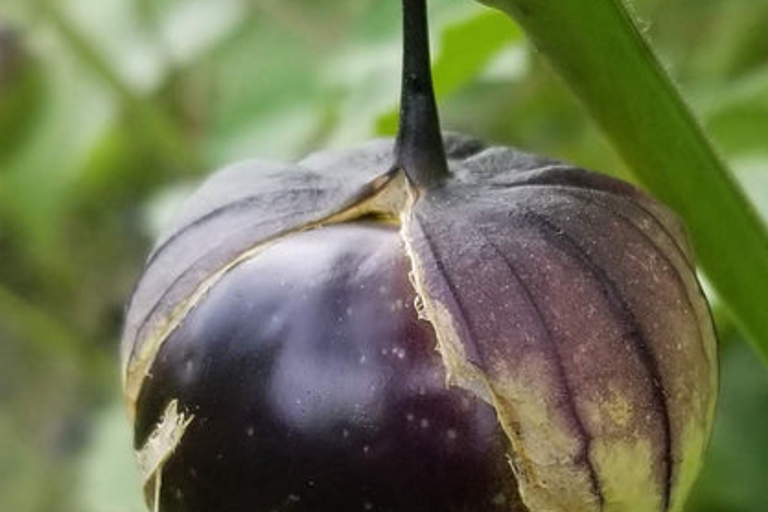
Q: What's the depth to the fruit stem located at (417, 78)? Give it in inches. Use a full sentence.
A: The fruit stem located at (417, 78) has a depth from the camera of 7.4 in.
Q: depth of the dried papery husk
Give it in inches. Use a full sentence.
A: From the viewpoint of this photo, the dried papery husk is 7.0 in away.
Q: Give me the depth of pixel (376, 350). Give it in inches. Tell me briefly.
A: In camera coordinates, pixel (376, 350) has a depth of 7.0 in.
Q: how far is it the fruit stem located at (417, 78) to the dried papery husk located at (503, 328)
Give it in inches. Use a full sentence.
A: The segment joining the fruit stem located at (417, 78) and the dried papery husk located at (503, 328) has a length of 0.9 in.
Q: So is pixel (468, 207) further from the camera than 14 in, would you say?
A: Nope
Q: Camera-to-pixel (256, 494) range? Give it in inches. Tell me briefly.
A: The depth of pixel (256, 494) is 7.0 in.
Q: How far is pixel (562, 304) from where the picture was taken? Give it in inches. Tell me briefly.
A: The z-distance from the camera to pixel (562, 304) is 7.0 in.
